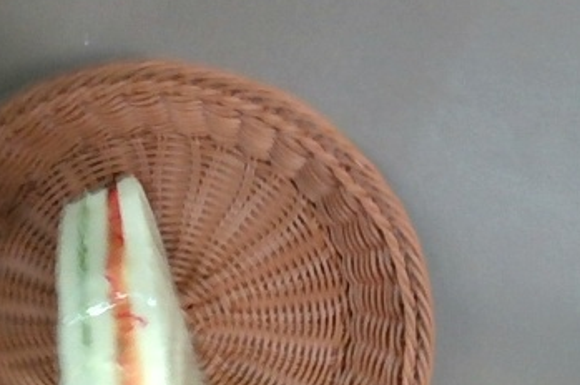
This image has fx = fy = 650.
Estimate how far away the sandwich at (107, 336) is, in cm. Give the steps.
True size ≈ 6.3 cm
Endpoints: (57, 342), (187, 327)
Apparent size = √((187 − 57)² + (342 − 327)²) = 131 px
Distance from the camera = focal length × true size ÷ apparent size = 650 × 6.3 ÷ 131 = 31.3 cm
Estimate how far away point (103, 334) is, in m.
0.300
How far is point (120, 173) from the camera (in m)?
0.368
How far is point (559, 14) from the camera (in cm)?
36.3
